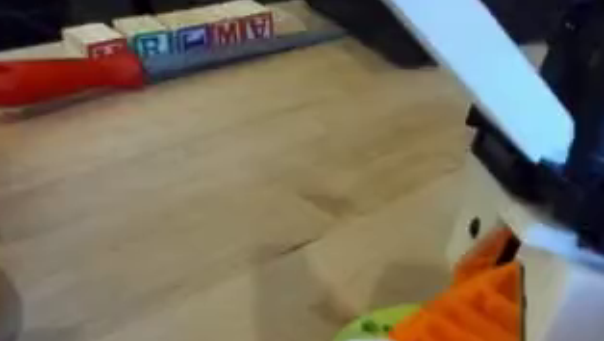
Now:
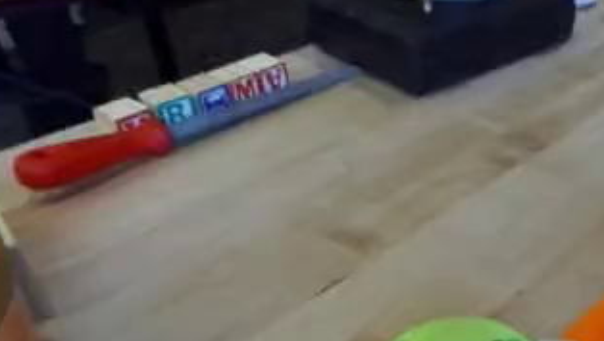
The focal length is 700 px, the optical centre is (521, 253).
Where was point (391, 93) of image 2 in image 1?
[377, 60]
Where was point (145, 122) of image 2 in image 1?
[117, 51]
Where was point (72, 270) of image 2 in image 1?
[23, 194]
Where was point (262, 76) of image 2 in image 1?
[246, 22]
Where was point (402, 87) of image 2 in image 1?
[389, 56]
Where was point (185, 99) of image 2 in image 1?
[163, 34]
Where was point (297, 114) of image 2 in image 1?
[278, 67]
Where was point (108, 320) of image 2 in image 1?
[59, 251]
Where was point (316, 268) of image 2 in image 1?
[285, 226]
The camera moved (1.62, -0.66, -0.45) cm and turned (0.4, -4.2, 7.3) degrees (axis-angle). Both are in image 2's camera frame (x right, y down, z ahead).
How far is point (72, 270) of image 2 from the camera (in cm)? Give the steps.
Match in image 1: (23, 194)
Lens distortion: small
Without the rotation = (23, 194) rotated by (-0.4, 4.2, -7.3) degrees = (94, 259)
Parallax in x = 94 - 72 = 22 px
Pixels from centre = 94 - 521 = -427 px
Depth = (focal length * move right - pixels from centre * move ahead) / parallax = (700 * 1.62 - (-427) * (-0.45)) / 22 = (1134 - 192.15) / 22 = 941.85 / 22 = 42.8 cm
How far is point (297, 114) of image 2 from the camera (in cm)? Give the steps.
Match in image 1: (278, 67)
Lens distortion: small
Without the rotation = (278, 67) rotated by (-0.4, 4.2, -7.3) degrees = (314, 105)
Parallax in x = 314 - 297 = 17 px
Pixels from centre = 314 - 521 = -207 px
Depth = (focal length * move right - pixels from centre * move ahead) / parallax = (700 * 1.62 - (-207) * (-0.45)) / 17 = (1134 - 93.15) / 17 = 1040.85 / 17 = 61.2 cm
